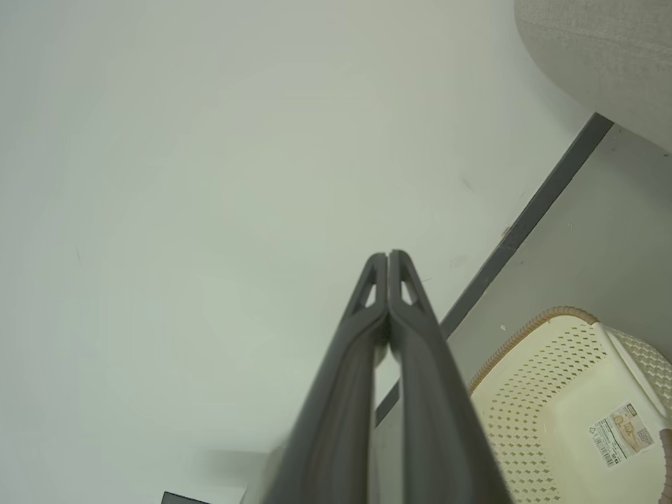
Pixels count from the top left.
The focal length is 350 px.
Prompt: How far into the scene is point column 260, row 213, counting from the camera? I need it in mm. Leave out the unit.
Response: 631

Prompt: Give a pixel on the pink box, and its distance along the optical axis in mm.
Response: pink box not found

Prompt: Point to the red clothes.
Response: no red clothes visible

